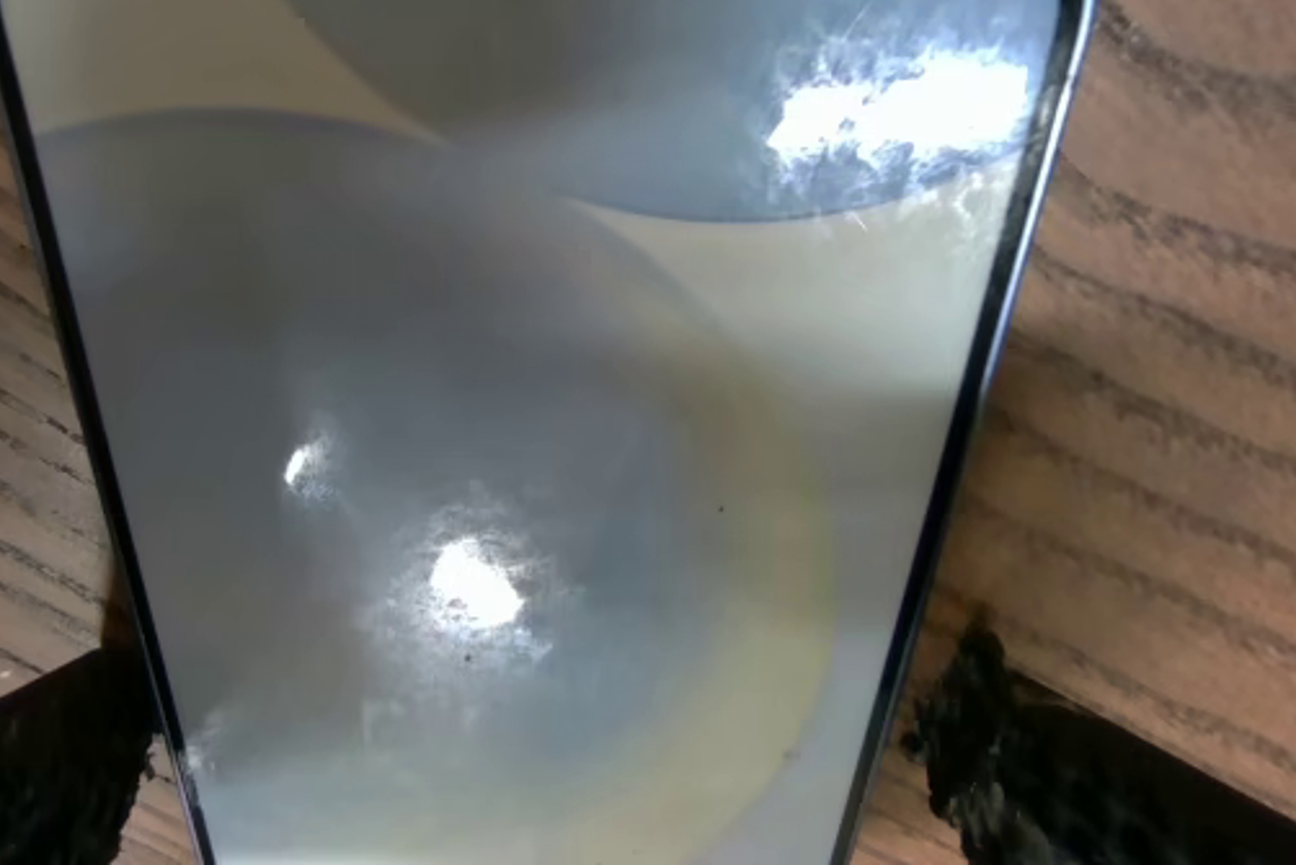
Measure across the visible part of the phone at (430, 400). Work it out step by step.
True span ~ 8.5 cm
Edges: (78, 400), (979, 400)
Apparent span = 979 - 78 = 901 px
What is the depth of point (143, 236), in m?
0.072
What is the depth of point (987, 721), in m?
0.089
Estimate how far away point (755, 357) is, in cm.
7.7
